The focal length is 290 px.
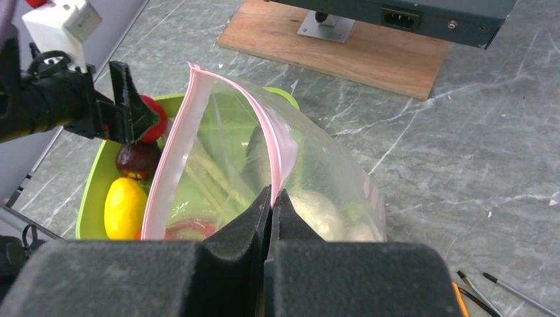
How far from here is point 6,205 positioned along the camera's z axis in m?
0.626

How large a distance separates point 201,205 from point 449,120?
0.401 meters

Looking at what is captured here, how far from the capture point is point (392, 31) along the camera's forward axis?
1.673 feet

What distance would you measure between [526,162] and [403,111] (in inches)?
6.99

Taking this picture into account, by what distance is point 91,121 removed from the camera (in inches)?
13.40

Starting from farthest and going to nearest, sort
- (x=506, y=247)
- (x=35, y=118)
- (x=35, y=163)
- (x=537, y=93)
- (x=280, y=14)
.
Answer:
(x=35, y=163)
(x=280, y=14)
(x=537, y=93)
(x=506, y=247)
(x=35, y=118)

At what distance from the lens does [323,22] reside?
1.806 feet

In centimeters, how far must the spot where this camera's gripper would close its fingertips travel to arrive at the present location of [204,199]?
7.2

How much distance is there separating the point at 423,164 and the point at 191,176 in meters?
0.353

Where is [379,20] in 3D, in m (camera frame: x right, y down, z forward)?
(0.082, -0.119, 0.248)

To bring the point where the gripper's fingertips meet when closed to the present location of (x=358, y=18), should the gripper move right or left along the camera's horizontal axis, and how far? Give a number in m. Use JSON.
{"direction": "right", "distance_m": 0.072}

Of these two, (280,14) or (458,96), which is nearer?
(458,96)

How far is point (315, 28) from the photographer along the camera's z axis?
55.7 cm

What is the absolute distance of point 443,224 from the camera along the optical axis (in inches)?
15.12

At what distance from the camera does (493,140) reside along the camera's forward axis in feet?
1.341

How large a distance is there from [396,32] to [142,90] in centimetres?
53.9

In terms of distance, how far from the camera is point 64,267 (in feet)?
0.102

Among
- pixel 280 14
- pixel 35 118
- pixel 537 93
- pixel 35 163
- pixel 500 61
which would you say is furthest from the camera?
pixel 35 163

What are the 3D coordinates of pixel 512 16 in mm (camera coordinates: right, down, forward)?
(383, -237, 477)

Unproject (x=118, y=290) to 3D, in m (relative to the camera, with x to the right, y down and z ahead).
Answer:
(-0.017, 0.014, 0.030)

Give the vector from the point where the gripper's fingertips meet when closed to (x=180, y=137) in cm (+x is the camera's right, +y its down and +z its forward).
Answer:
(-6.0, -3.1, 3.1)

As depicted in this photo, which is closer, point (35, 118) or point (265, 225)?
point (265, 225)

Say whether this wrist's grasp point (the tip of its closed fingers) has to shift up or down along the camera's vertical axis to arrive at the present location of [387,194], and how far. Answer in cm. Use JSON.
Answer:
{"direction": "down", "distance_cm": 3.6}

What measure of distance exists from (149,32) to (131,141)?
47.9 cm

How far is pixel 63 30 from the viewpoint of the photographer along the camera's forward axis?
288 millimetres

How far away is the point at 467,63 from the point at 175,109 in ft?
1.662

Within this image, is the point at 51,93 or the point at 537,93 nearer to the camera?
the point at 51,93
